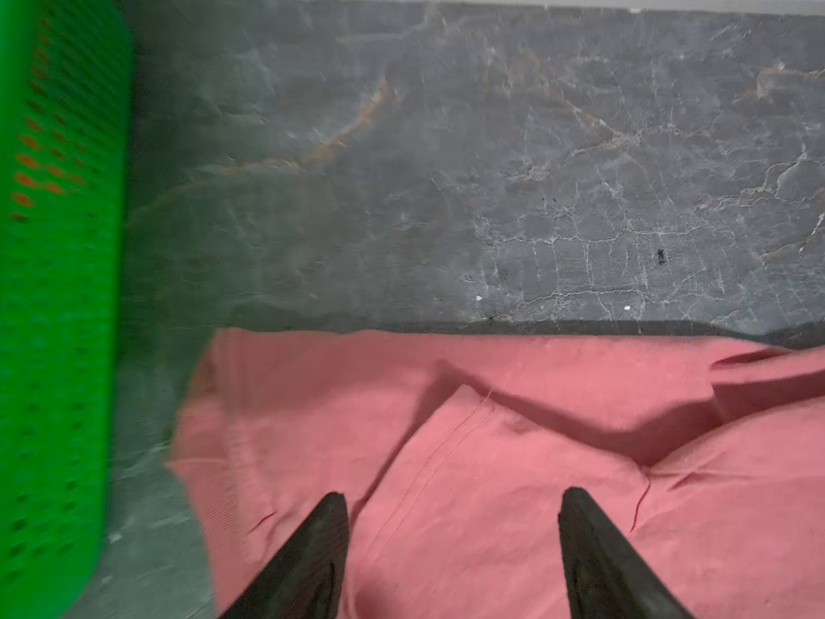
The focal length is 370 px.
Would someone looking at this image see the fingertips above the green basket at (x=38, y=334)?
No.
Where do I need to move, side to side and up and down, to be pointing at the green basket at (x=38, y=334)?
16.0 cm to the left and 1.5 cm up, roughly.
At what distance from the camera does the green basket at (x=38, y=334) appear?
It's about 14.4 cm away.
